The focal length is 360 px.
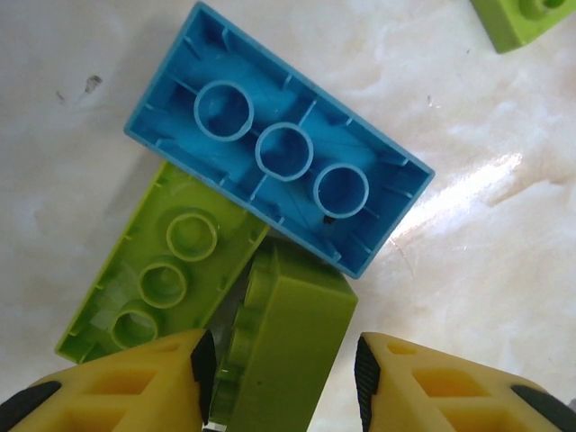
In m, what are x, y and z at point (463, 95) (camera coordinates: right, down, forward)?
(0.052, -0.035, 0.100)

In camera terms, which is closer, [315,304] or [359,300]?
[315,304]

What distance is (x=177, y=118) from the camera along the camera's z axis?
0.286ft

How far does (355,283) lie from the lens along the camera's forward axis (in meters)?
0.110

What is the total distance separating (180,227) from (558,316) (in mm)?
125

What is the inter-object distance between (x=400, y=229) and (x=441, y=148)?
2.6 cm

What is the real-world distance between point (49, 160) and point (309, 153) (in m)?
0.073

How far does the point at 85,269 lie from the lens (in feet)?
0.346

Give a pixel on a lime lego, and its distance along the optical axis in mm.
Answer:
(292, 337), 82 mm

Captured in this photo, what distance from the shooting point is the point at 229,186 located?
0.086 metres

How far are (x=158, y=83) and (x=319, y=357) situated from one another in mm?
72

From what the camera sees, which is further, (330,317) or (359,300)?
(359,300)

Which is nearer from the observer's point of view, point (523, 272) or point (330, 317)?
point (330, 317)

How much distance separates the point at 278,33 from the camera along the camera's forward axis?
0.095m

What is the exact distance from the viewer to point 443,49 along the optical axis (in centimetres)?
9.8

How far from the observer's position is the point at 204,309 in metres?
0.101

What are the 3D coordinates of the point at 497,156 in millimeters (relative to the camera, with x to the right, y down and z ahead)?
(64, -19, 105)

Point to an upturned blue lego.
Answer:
(280,153)

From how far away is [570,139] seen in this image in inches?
4.11
